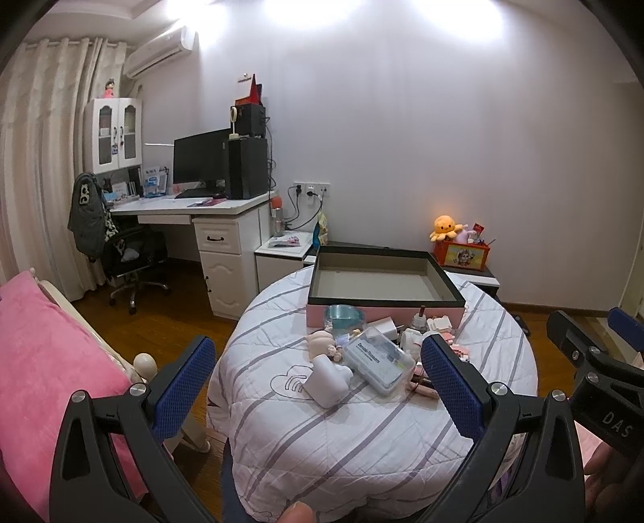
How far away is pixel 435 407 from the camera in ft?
0.823

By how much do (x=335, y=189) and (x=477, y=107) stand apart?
1.127 m

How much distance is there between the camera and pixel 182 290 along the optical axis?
1782 mm

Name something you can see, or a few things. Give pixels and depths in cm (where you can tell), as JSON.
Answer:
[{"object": "pink cushion", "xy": [44, 354]}, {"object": "desk", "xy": [193, 212], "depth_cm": 123.5}, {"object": "round table", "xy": [342, 450], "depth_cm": 21.0}, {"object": "clear plastic case", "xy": [380, 360]}, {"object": "white bottle", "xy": [326, 381], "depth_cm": 26.0}]

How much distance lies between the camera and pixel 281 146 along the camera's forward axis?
59.30 inches

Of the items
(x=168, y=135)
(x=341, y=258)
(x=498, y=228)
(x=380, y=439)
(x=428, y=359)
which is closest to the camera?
(x=428, y=359)

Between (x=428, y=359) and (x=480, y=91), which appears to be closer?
(x=428, y=359)

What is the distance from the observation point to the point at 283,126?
1.446 m

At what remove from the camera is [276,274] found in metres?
1.461

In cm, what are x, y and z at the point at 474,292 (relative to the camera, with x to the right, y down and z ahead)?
(37.5, 6.6, 49.9)

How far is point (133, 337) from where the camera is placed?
1237mm

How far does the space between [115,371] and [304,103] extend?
5.416 feet

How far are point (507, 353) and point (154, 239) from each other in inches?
81.77

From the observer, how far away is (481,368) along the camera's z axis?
0.978 feet

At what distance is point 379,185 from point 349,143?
1.081 feet

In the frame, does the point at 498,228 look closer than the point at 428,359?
No

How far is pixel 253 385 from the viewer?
294mm

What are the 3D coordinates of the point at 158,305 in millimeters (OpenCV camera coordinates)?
(-1178, 310, 1567)
